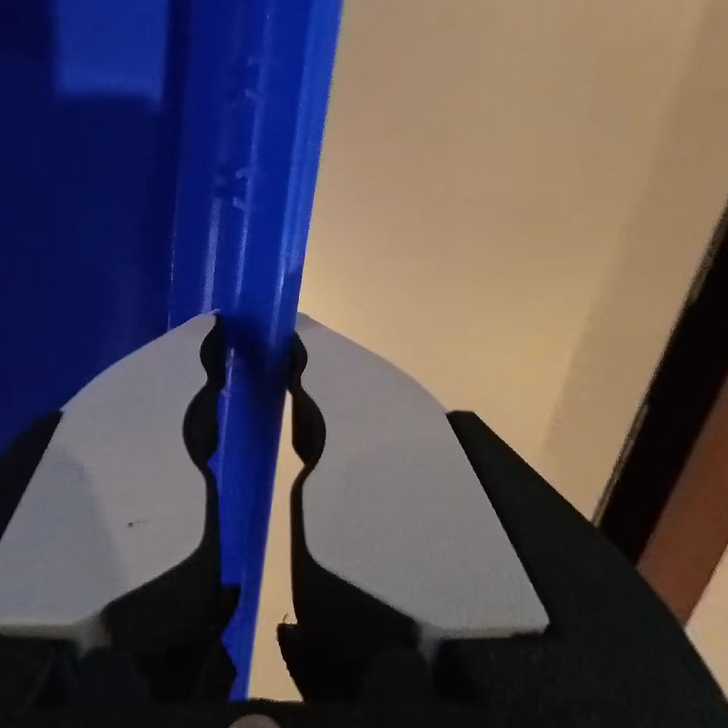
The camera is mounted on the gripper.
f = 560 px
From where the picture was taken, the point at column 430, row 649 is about 6.4 centimeters away.
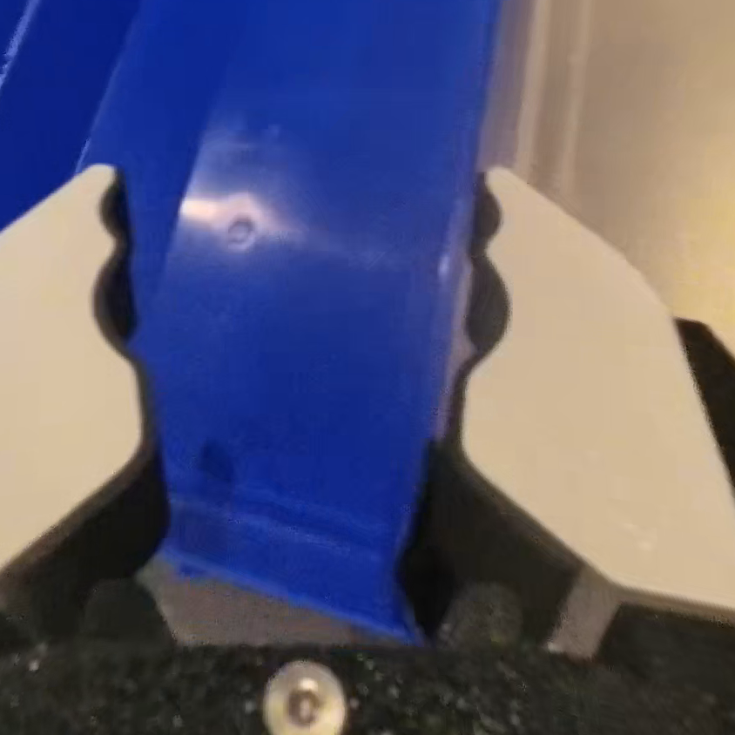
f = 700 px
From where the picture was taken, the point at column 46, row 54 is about 26.2 centimeters away.
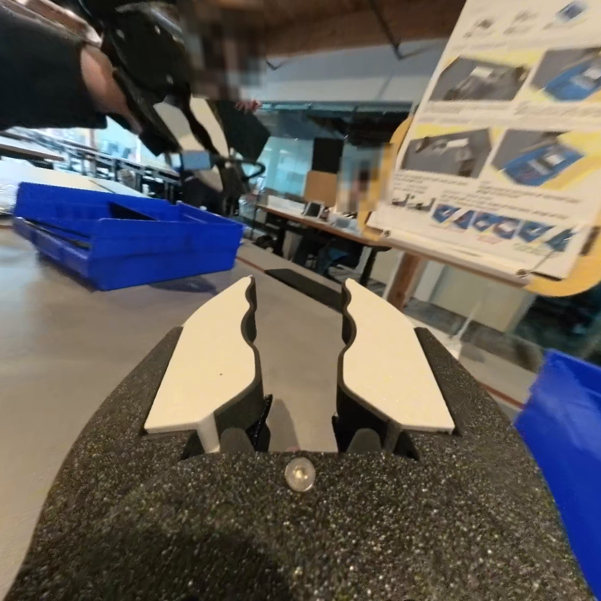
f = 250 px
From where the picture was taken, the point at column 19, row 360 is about 21.5 centimeters away.
